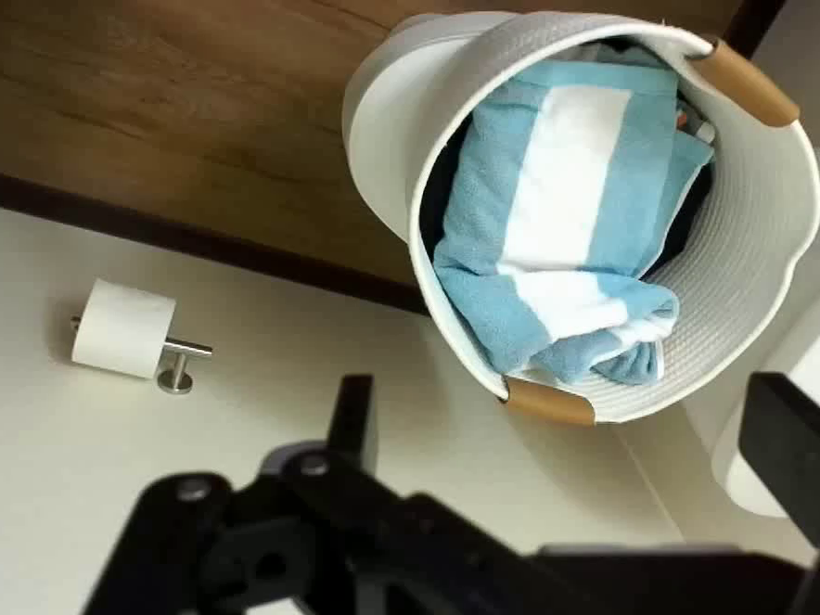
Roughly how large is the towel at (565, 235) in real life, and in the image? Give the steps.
Physical size ≈ 31.0 cm
Edge pixels: (539, 364), (602, 62)
Size in the image = √((602 − 539)² + (364 − 62)²) = 309 px
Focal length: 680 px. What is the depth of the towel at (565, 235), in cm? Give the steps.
Depth = focal length × physical size ÷ size in the image = 680 × 31.0 ÷ 309 = 68.2 cm
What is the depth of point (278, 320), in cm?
130.3
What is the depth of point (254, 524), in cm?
11.0
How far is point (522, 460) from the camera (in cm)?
119.4
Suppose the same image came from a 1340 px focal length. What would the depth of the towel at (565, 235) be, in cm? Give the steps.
Depth = focal length × physical size ÷ size in the image = 1340 × 31.0 ÷ 309 = 134.4 cm
